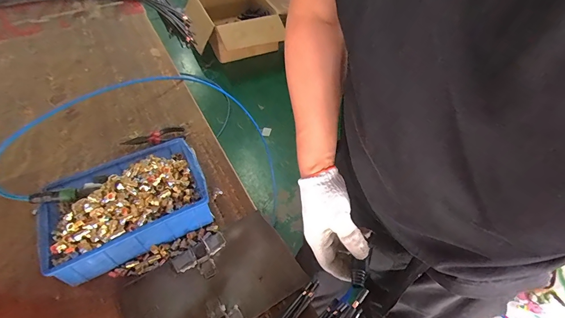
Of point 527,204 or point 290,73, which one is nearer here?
point 527,204

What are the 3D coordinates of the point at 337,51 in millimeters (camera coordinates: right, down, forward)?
(76, -150, 445)

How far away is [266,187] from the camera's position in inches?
65.41

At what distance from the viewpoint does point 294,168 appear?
1792 millimetres

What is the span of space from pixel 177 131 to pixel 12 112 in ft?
1.779

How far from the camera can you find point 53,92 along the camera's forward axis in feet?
3.318

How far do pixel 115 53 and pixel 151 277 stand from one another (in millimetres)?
896

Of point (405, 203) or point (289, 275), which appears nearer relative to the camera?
point (405, 203)

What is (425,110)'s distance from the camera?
0.901 ft

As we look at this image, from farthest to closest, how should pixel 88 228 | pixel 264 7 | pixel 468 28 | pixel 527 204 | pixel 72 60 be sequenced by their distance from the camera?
pixel 264 7
pixel 72 60
pixel 88 228
pixel 527 204
pixel 468 28

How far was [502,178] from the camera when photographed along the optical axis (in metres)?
0.251

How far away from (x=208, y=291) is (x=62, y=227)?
289mm

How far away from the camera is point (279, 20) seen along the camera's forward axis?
2.349 m

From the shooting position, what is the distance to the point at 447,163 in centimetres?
28.5

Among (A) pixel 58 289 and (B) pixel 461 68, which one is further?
(A) pixel 58 289

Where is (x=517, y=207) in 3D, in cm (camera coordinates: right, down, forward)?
(18.4, 3.8, 25.1)

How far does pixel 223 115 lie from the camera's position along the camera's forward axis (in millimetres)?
2003

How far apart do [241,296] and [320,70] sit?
15.57 inches

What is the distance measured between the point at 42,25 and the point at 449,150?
1712 millimetres

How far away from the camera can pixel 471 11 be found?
0.214 meters

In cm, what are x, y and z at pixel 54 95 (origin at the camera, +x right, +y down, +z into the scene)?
(-71.5, -20.0, 100.7)

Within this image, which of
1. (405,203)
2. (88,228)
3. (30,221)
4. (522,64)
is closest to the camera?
(522,64)

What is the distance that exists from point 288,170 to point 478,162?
59.50 inches
